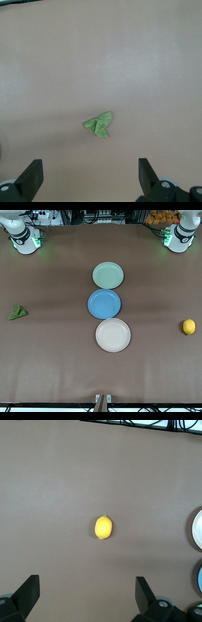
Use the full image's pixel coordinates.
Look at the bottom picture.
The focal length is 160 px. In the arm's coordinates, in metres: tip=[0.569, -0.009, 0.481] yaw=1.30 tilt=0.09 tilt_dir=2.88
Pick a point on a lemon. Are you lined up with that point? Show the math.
Lemon: at (103, 527)
Going straight down, the gripper lands at: (96, 538)
Error right in the image ≈ 0.030 m
Error up in the image ≈ 0.046 m
Image right, in the arm's axes = (cos(yaw), sin(yaw)) = (cos(1.30), sin(1.30)) = (0.267, 0.964)
Image up, in the arm's axes = (-sin(yaw), cos(yaw)) = (-0.964, 0.267)
Move = error right · image right + error up · image up = 0.030 · (0.267, 0.964) + 0.046 · (-0.964, 0.267) = (-0.036, 0.041) m
New position = tip + move = (0.569, -0.009) + (-0.036, 0.041) = (0.533, 0.032) m
Length of the move = √((-0.036)² + 0.041²) = 0.055 m
Lined up (within 0.02 m)? 0.055 ≥ 0.02, so no
